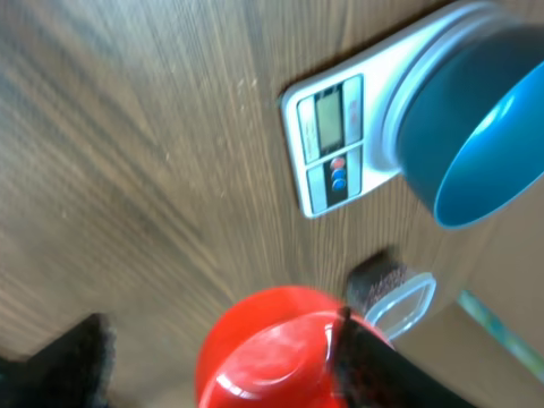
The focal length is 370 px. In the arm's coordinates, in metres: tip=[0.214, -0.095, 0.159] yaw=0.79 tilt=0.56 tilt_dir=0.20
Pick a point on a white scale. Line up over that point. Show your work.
White scale: at (342, 107)
Spot straight below the gripper: (85, 77)
Offset right in the picture ≈ 0.177 m
Offset up in the picture ≈ -0.048 m
Picture right, in the arm's axes = (cos(yaw), sin(yaw)) = (cos(0.79), sin(0.79)) = (0.704, 0.710)
Picture up, in the arm's axes = (-sin(yaw), cos(yaw)) = (-0.710, 0.704)
Move = offset right × picture right + offset up × picture up = 0.177 × (0.704, 0.710) + (-0.048) × (-0.710, 0.704) = (0.159, 0.092) m
Target = tip + move = (0.214, -0.095) + (0.159, 0.092) = (0.373, -0.003) m
Length of the move = √(0.159² + 0.092²) = 0.184 m
Already lined up (within 0.02 m)? 0.184 ≥ 0.02, so no
